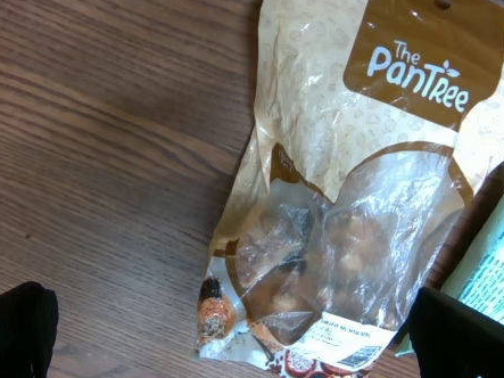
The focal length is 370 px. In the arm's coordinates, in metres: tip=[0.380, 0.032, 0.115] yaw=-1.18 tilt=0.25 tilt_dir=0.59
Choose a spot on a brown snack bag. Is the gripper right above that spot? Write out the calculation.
Brown snack bag: at (411, 75)
Where the gripper would land: (235, 192)
Offset right in the picture ≈ 0.076 m
Offset up in the picture ≈ 0.063 m
Picture right, in the arm's axes = (cos(yaw), sin(yaw)) = (cos(-1.18), sin(-1.18)) = (0.381, -0.925)
Picture up, in the arm's axes = (-sin(yaw), cos(yaw)) = (0.925, 0.381)
Move = offset right × picture right + offset up × picture up = 0.076 × (0.381, -0.925) + 0.063 × (0.925, 0.381) = (0.087, -0.046) m
New position = tip + move = (0.380, 0.032) + (0.087, -0.046) = (0.467, -0.014) m
Distance to move = √(0.087² + (-0.046)²) = 0.098 m
Lined up (within 0.02 m)? 0.098 ≥ 0.02, so no
